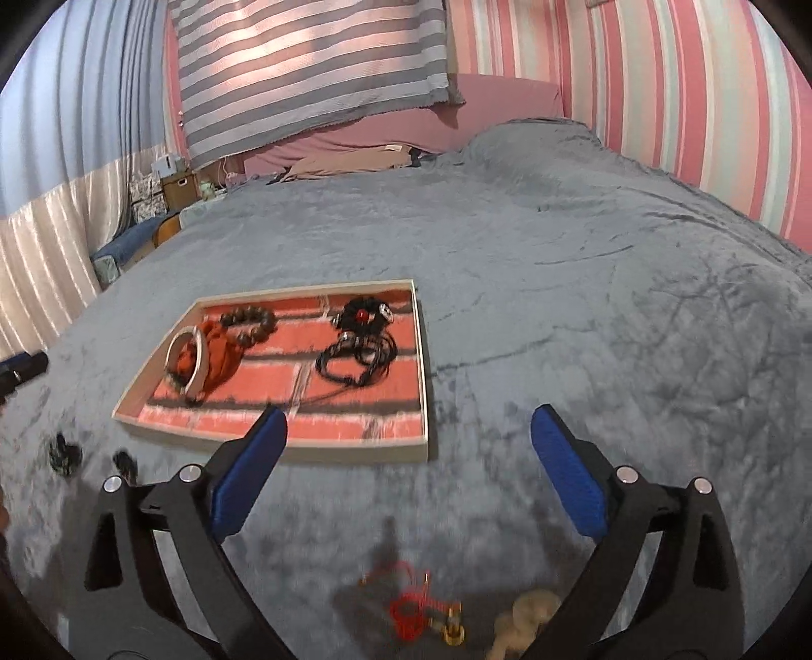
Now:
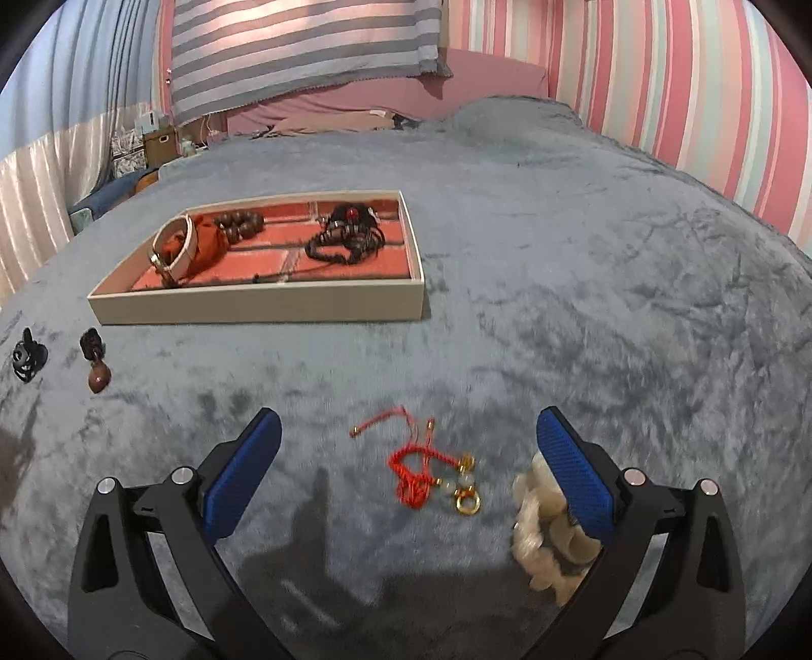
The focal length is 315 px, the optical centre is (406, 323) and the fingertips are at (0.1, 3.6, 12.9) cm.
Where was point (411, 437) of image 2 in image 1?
[411, 585]
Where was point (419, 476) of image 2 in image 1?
[414, 619]
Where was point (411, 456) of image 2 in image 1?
[409, 603]
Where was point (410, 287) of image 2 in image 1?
[416, 445]
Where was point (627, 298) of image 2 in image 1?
[646, 404]
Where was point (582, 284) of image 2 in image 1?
[600, 391]
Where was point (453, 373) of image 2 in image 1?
[453, 525]
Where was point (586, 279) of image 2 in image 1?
[604, 384]
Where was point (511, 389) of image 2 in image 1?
[506, 541]
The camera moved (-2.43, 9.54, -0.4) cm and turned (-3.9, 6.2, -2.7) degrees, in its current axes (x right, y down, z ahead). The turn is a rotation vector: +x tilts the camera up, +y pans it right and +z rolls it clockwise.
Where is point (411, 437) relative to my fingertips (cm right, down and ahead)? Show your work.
Same point in image 1: (411, 585)
Lens distortion: too large to triangulate
Estimated depth ≈ 16.3 cm
Right of the camera ≈ 0.3 cm
Down from the camera ≈ 6.2 cm
From the fingertips = (right, down, depth) − fingertips = (0.3, 6.2, 16.3) − (0.1, 3.6, 12.9) = (0.2, 2.6, 3.4) cm
Between the fingers? no
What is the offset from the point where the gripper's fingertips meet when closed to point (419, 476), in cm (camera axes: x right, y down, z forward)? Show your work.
Same point in image 1: (414, 619)
Lens distortion: too large to triangulate
Estimated depth ≈ 14.3 cm
Right of the camera ≈ 0.7 cm
Down from the camera ≈ 7.6 cm
From the fingertips = (right, down, depth) − fingertips = (0.7, 7.6, 14.3) − (0.1, 3.6, 12.9) = (0.6, 4.0, 1.4) cm
Between the fingers? no
